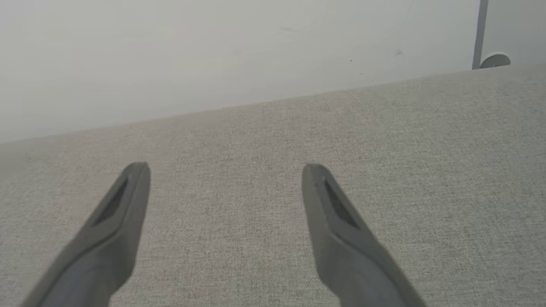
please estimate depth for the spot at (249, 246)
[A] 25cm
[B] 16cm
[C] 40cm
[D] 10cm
A
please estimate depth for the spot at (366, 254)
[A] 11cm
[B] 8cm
B
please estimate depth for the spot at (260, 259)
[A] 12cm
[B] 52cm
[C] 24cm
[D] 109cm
C
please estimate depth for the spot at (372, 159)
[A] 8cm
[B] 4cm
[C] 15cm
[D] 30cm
D
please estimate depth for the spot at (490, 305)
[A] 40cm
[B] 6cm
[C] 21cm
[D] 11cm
C
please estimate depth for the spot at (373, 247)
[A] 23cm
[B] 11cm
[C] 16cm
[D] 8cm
D
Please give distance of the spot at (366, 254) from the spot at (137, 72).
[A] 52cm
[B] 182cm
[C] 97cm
A
